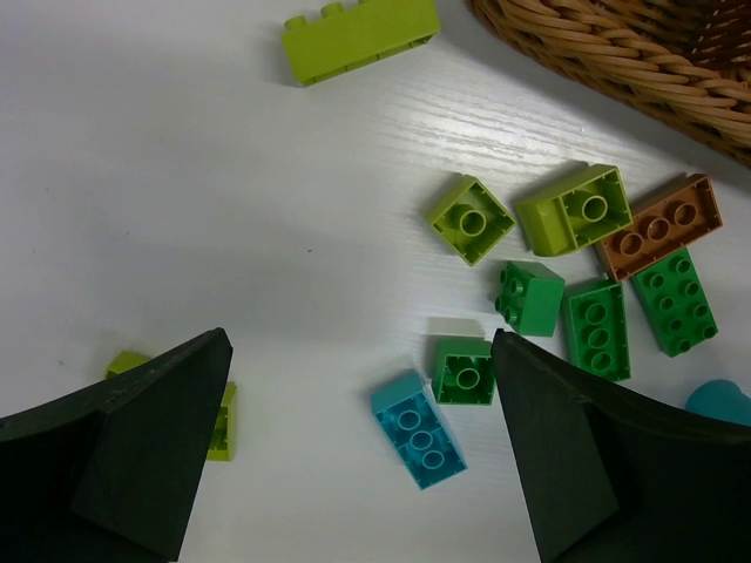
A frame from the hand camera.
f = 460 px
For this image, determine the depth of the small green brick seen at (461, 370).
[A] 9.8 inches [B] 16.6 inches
A
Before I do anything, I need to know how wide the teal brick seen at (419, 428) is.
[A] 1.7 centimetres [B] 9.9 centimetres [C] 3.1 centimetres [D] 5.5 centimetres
C
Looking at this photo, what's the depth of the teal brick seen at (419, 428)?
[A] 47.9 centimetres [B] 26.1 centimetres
B
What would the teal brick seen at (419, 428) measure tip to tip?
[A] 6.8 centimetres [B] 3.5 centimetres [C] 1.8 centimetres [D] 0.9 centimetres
A
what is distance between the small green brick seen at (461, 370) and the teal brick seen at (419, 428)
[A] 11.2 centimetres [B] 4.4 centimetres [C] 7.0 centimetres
B
